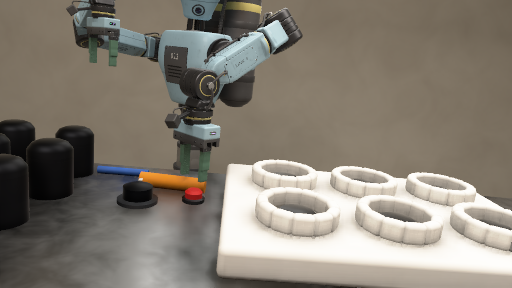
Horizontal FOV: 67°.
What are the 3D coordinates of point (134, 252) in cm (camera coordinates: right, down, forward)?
(-20.4, 18.2, 64.9)

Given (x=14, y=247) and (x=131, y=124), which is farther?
(x=131, y=124)

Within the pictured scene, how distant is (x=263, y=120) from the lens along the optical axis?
3.135m

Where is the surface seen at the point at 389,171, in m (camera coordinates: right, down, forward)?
(1.131, 0.233, 3.280)

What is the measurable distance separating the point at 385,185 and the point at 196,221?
0.422 m

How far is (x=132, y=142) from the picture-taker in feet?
10.264

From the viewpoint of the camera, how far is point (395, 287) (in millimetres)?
609

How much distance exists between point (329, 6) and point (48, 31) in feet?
6.997

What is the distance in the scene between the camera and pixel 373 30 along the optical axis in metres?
3.013

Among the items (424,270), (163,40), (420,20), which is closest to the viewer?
(424,270)

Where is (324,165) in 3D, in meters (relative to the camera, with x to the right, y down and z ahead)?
(0.574, 0.180, 3.243)

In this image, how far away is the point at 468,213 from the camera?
788 millimetres

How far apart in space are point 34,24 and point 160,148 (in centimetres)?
130.6

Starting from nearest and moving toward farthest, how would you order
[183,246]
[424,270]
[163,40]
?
[424,270]
[183,246]
[163,40]

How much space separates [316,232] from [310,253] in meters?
0.058

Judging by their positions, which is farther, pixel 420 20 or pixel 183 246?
pixel 420 20

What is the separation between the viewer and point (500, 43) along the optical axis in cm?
307.9

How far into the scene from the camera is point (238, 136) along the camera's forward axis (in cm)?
315.5

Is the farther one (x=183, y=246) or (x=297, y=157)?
(x=297, y=157)

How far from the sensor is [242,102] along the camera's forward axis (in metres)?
1.534

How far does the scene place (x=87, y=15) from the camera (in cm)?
118.9

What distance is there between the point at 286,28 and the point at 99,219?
0.626 m

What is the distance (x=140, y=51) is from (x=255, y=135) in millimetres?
1719
